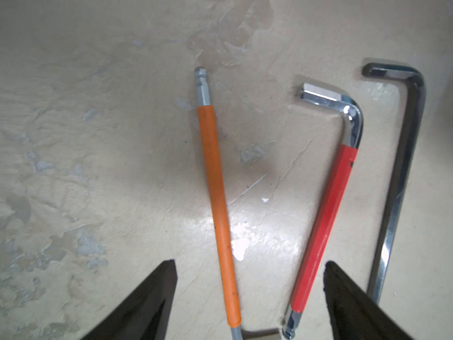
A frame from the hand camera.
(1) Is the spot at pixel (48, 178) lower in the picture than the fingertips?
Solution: No.
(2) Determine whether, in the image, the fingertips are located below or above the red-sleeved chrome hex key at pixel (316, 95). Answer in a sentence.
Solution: The fingertips appear below the red-sleeved chrome hex key at pixel (316, 95) in the image.
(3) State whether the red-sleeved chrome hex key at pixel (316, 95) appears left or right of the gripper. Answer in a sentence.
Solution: The side of the gripper that the red-sleeved chrome hex key at pixel (316, 95) is on is the right.
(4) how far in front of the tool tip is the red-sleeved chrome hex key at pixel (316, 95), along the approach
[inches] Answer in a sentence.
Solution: Along the gripper's pointing direction, the red-sleeved chrome hex key at pixel (316, 95) lies ahead of the fingertips by 2.6 inches.
